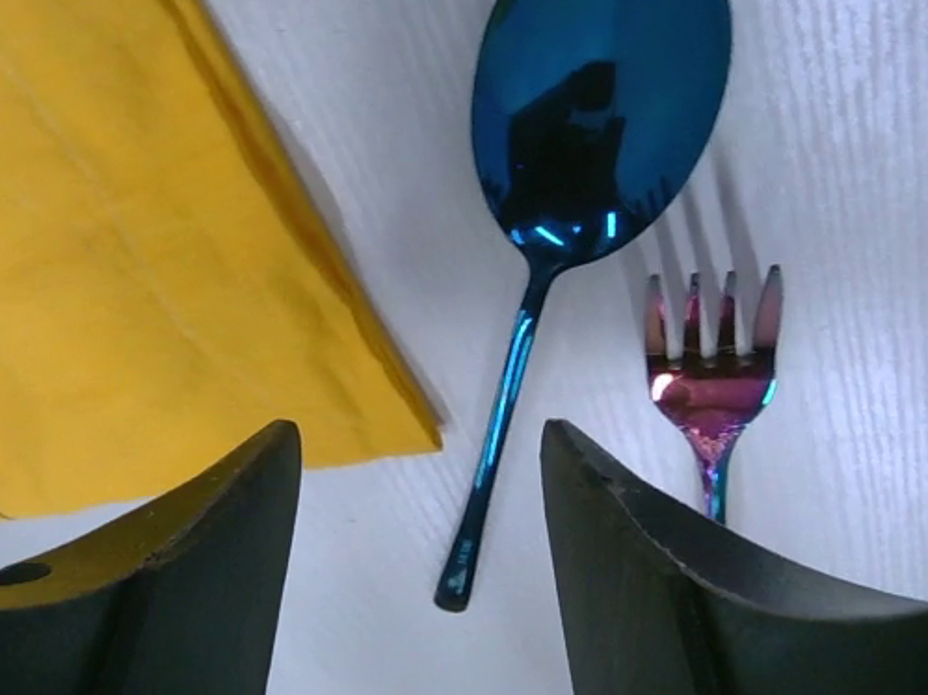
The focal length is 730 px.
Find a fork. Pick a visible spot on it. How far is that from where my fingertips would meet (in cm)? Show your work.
Where the fingertips would meet: pixel (418, 430), depth ≈ 14.9 cm
Fork: pixel (711, 394), depth ≈ 15.8 cm
Ahead = object depth − fingertip depth = 15.8 − 14.9 = 0.9 cm
Right of the fingertips ≈ 6.3 cm
Down from the fingertips ≈ -0.6 cm
Total distance = √(ahead² + right² + down²) = √(0.9² + 6.3² + (-0.6)²) = 6.4 cm
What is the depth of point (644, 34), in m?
0.112
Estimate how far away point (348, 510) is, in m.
0.221
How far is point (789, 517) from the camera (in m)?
0.184
